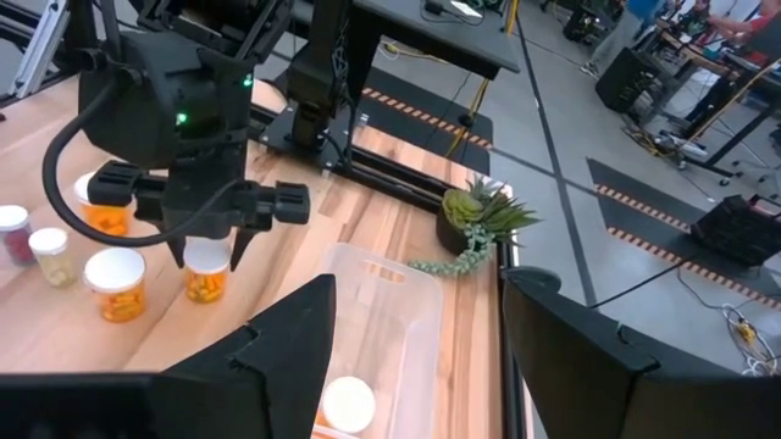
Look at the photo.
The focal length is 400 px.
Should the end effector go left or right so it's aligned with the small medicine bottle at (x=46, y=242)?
left
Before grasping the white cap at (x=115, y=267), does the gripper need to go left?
yes
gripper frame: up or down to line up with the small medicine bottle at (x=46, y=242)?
down
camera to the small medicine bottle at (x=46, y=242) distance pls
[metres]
0.352 m
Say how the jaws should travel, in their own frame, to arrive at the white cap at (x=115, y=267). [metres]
left 0.255 m, then down 0.107 m, then forward 0.220 m
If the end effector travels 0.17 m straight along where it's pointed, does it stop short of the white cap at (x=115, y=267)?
yes
